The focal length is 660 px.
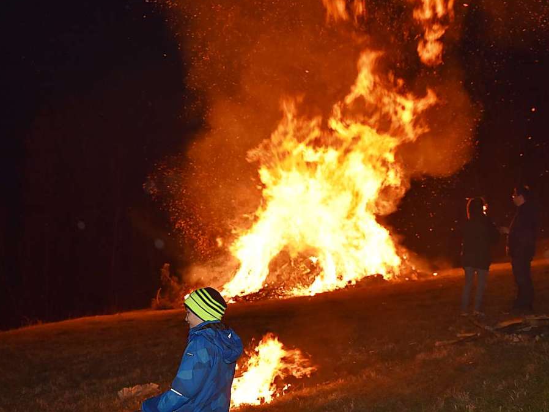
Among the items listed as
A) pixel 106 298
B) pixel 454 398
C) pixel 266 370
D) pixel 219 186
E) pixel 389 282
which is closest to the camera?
pixel 454 398

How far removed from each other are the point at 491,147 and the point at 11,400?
3869 cm

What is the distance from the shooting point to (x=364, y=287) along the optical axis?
18890 mm

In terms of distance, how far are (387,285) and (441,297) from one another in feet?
13.1

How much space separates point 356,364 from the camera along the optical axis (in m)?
9.80

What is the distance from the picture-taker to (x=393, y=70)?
21867mm

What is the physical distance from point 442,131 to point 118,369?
21.1 metres

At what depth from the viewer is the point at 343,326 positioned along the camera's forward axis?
12.5 meters

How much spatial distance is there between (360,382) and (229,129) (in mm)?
19834

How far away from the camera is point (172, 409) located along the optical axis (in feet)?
12.4

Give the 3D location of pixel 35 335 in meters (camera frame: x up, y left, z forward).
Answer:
(-3.01, 5.57, 15.30)

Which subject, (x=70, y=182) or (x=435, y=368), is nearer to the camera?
(x=435, y=368)

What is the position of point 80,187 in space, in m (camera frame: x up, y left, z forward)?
(1.26, 13.52, 45.75)

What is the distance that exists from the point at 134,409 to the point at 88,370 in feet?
9.87

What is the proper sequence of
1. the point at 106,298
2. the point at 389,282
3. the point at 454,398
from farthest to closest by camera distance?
the point at 106,298 → the point at 389,282 → the point at 454,398

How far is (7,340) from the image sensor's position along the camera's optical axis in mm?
14724

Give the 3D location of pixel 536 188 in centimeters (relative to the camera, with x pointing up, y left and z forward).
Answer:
(115, -1727, 4354)

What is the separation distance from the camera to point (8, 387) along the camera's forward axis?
34.0 feet

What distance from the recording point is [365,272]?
20.1m

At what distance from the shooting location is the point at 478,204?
36.9 ft

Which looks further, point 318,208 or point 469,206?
point 318,208

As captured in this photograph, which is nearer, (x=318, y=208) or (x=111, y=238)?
(x=318, y=208)

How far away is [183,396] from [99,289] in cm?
4339
